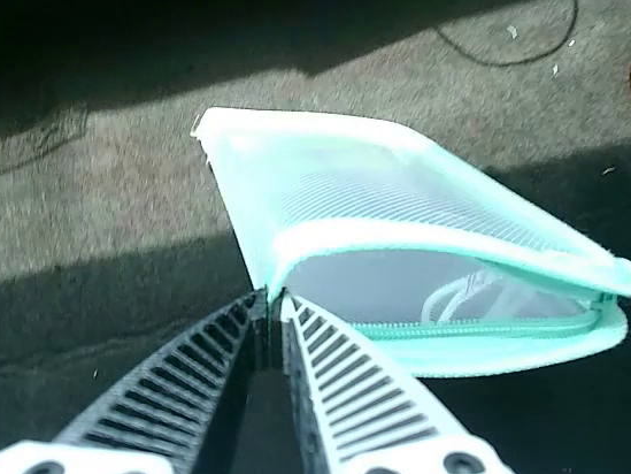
(1) Would the spot at pixel [192, 66] be more than 40 cm from the camera in this shot?
Solution: No
(2) Please estimate how far the spot at pixel [200, 237] lies from the spot at pixel [406, 464]. (in cm)
Solution: About 24.7 cm
(3) Depth-wise, which is further back, the spot at pixel [574, 192] or the spot at pixel [328, 389]?
Solution: The spot at pixel [574, 192]
(4) How far does the spot at pixel [131, 260] lie from the point of view of this shot, in cm?
Solution: About 30.7 cm
(5) Is the spot at pixel [53, 314] farther from the camera than the spot at pixel [406, 464], or is it the other way around?
Solution: The spot at pixel [53, 314]
(6) distance camera the spot at pixel [200, 237]
(in cm)
Solution: About 30.7 cm
